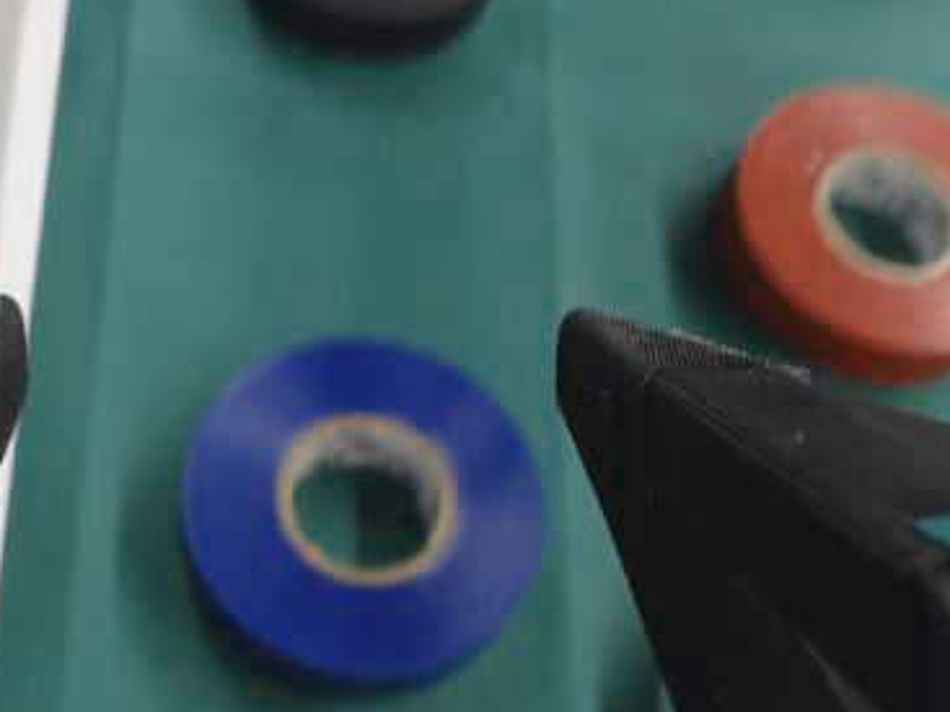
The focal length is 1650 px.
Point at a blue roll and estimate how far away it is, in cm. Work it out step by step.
Position in the image: (353, 405)
Opposite edges: (185, 512), (542, 512)
Apparent size = 542 - 185 = 357 px
Real size: about 7.4 cm
Distance = focal length * real size / apparent size = 1650 * 7.4 / 357 = 34.2 cm
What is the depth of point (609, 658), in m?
0.343
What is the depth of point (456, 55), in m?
0.421
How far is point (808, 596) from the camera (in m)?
0.115
